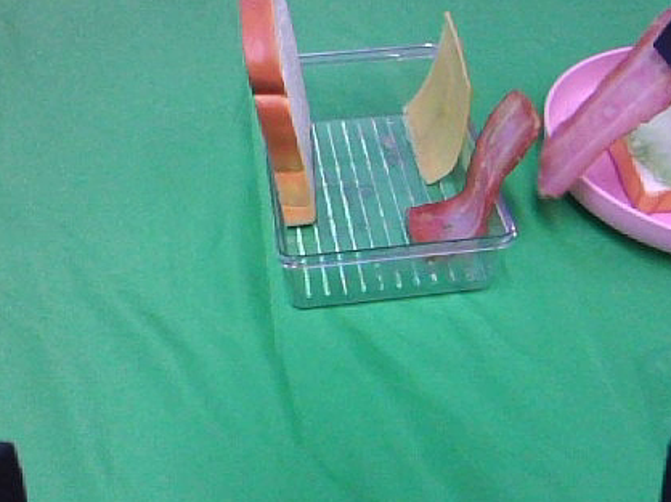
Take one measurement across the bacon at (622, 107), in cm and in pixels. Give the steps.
Physical span ≈ 3.3 cm
Edge pixels: (600, 83), (638, 125)
Apparent span = √((638 - 600)² + (125 - 83)²) = 57 px
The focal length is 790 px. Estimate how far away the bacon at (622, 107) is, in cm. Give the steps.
Depth = focal length × physical span / apparent span = 790 × 3.3 / 57 = 45.7 cm
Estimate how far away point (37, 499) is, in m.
0.386
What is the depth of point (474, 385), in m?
0.432
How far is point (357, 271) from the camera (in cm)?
46.5
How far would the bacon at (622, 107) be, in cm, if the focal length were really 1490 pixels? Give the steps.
Depth = focal length × physical span / apparent span = 1490 × 3.3 / 57 = 86.3 cm
